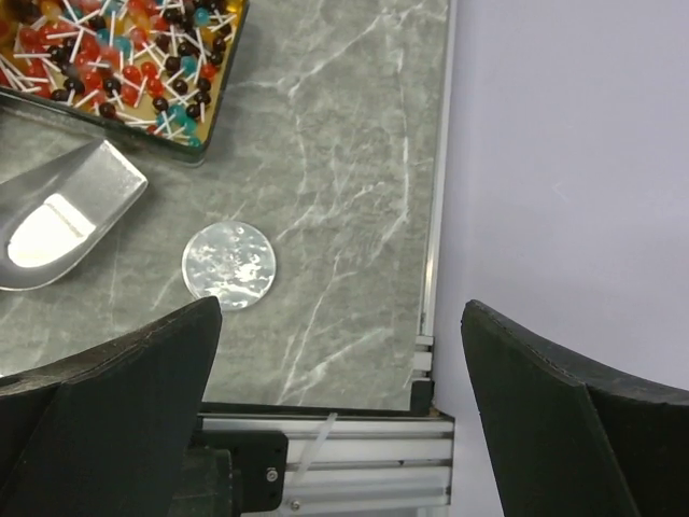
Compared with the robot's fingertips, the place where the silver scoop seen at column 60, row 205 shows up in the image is higher.
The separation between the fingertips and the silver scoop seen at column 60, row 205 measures 32.4 centimeters.
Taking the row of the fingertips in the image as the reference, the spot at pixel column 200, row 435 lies below it.
